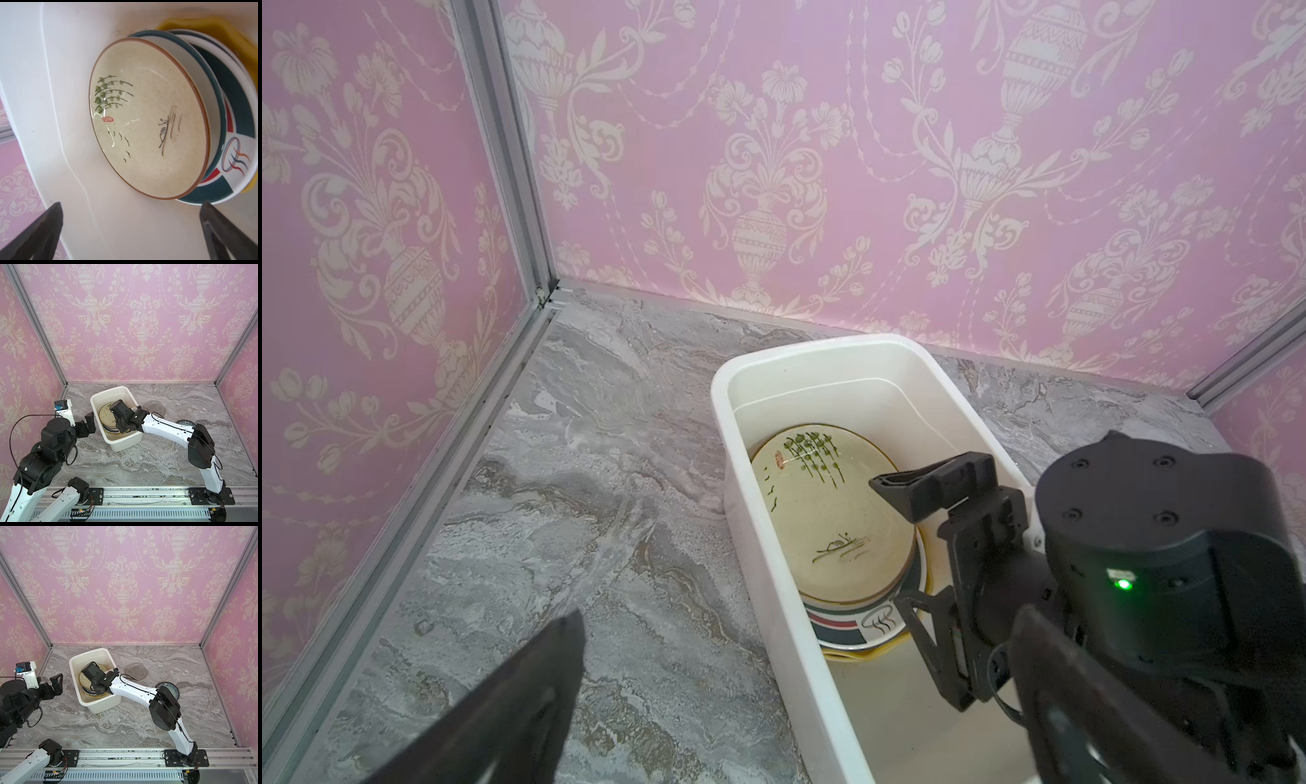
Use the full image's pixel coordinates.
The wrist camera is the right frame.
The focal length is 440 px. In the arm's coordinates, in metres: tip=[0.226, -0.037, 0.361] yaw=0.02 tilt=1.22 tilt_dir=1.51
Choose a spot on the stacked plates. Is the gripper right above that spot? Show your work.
Stacked plates: at (824, 515)
Where the gripper would land: (692, 773)
Gap right in the picture ~ 0.104 m
Gap up in the picture ~ 0.188 m
Picture right, in the arm's axes = (cos(yaw), sin(yaw)) = (cos(0.02), sin(0.02)) = (1.000, 0.020)
Picture up, in the arm's axes = (-sin(yaw), cos(yaw)) = (-0.020, 1.000)
Move = gap right * picture right + gap up * picture up = 0.104 * (1.000, 0.020) + 0.188 * (-0.020, 1.000) = (0.100, 0.190) m
New position = tip + move = (0.226, -0.037) + (0.100, 0.190) = (0.326, 0.153) m
Distance to move = sqrt(0.100**2 + 0.190**2) = 0.215 m
Lined up (within 0.02 m)? 0.215 >= 0.02, so no
